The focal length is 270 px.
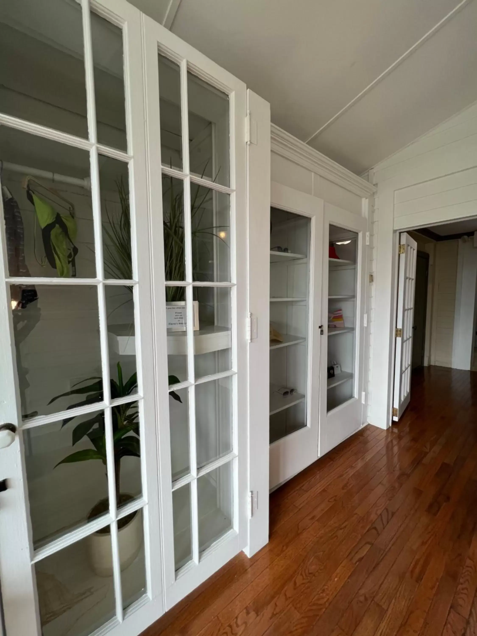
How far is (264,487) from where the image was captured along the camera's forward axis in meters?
1.49

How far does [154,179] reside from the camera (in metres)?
1.04

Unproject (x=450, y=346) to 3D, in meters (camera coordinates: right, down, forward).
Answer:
(4.01, 0.53, 5.11)

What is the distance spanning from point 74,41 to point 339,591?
2518mm

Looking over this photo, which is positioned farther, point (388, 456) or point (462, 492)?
point (388, 456)

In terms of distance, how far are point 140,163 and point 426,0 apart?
1.75 meters

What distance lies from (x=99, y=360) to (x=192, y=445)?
0.56 m

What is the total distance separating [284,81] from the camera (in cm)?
167

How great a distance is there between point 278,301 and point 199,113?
4.13ft

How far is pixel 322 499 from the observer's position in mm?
1898

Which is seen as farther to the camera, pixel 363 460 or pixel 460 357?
pixel 460 357

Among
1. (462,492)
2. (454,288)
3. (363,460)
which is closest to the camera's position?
(462,492)

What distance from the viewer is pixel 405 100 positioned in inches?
79.1

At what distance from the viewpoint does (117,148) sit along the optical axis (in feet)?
3.28

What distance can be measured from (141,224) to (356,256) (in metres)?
2.15

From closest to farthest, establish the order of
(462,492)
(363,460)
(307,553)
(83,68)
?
(83,68), (307,553), (462,492), (363,460)

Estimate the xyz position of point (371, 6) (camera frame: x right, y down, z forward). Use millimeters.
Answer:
(672, -1579, 1371)

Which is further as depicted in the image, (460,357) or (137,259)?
(460,357)

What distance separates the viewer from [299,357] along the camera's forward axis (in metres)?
2.19

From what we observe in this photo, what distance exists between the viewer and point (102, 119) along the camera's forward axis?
38.0 inches

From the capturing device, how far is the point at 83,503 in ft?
3.40

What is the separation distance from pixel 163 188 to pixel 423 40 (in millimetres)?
1857

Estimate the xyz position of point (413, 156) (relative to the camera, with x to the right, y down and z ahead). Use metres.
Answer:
(1.60, -1.48, 2.48)
